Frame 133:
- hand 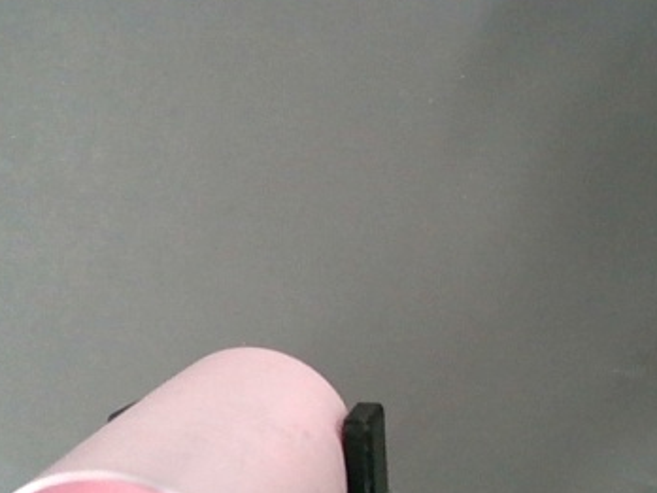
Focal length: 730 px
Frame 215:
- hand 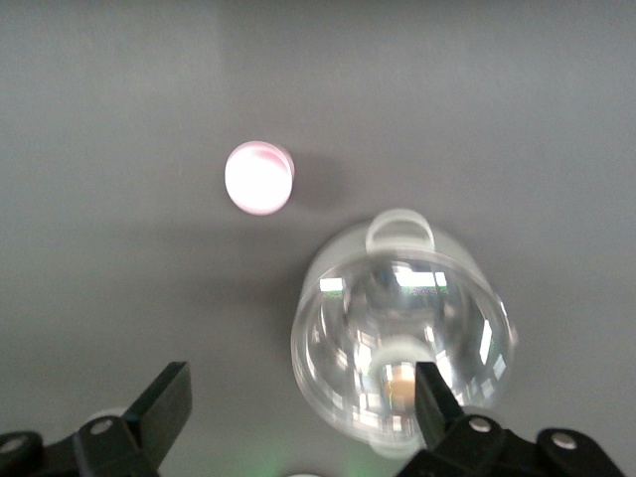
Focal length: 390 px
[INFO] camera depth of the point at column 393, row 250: 401 mm.
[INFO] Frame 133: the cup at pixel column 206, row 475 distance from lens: 146 mm.
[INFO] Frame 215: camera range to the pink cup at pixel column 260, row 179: 446 mm.
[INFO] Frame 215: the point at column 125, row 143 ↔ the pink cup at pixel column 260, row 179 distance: 218 mm.
